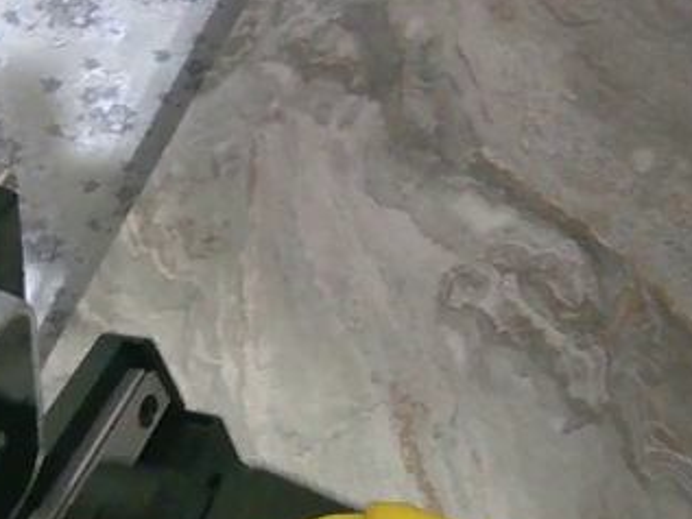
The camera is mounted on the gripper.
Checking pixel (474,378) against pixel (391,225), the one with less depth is pixel (474,378).
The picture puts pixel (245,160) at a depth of 553 mm.
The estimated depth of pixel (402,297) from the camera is 423 mm.
